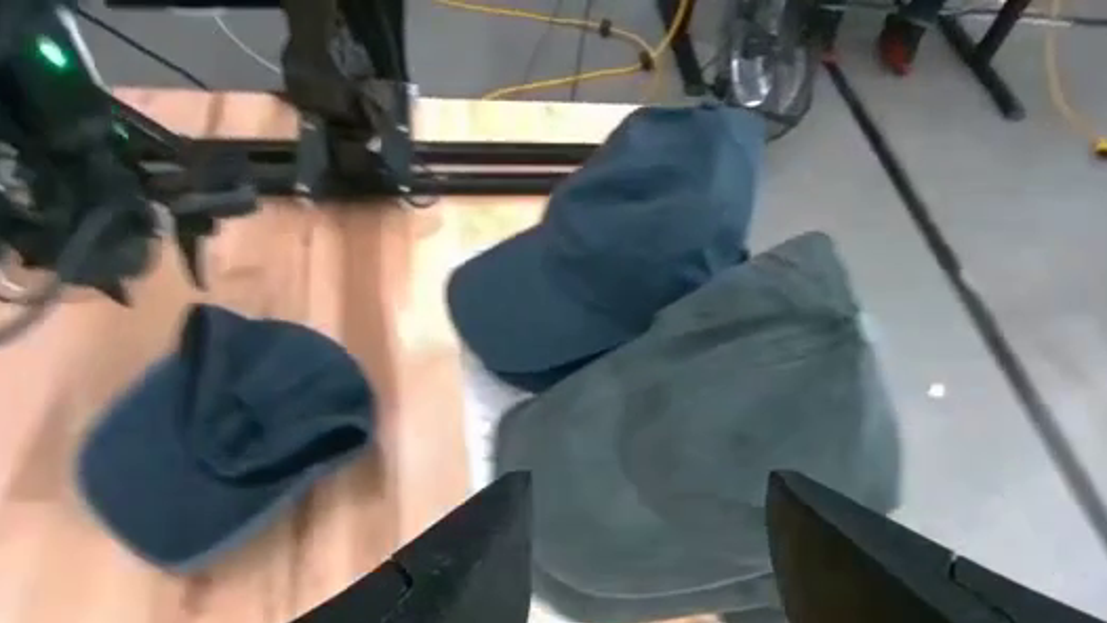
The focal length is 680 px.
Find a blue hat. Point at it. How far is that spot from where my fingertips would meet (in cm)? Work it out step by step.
Where the fingertips would meet: pixel (662, 495), depth ~ 10.9 cm
Blue hat: pixel (562, 293), depth ~ 46.2 cm
Forward = object depth - fingertip depth = 46.2 - 10.9 = 35.3 cm
Right of the fingertips ~ -3.3 cm
Down from the fingertips ~ -7.6 cm
Distance = sqrt(forward**2 + right**2 + down**2) = sqrt(35.3**2 + (-3.3)**2 + (-7.6)**2) = 36.3 cm
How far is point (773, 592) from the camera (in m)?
0.374
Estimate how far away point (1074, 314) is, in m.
2.163
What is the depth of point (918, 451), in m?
1.756
